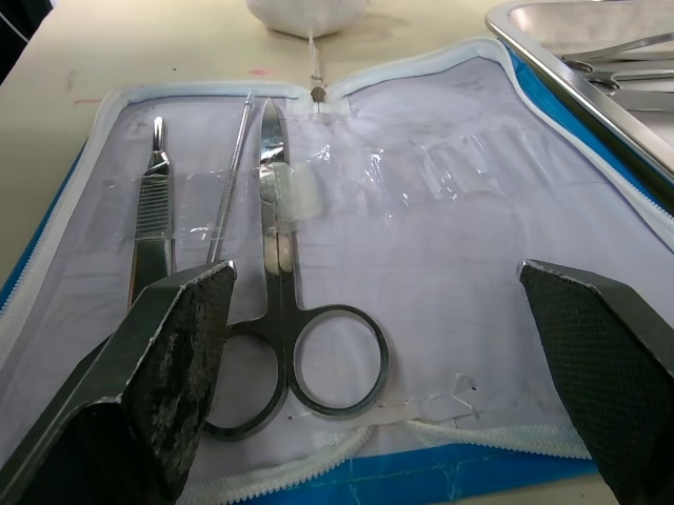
The scissors at (282, 317) sits 4.0 inches from the camera.
Measured point to point, the scissors at (282, 317) and the thin probe at (230, 179) are 2.2 inches apart.
From the point at (531, 184) to the point at (91, 87) it is 7.3 inches.
Between the point at (275, 336) and the point at (330, 113), the distance is 3.8 inches.
Measured in 3D, the distance from the point at (571, 275) to the point at (60, 286) is 4.7 inches.
Of the thin probe at (230, 179) and the point at (60, 286), the one nearer the lens is the point at (60, 286).
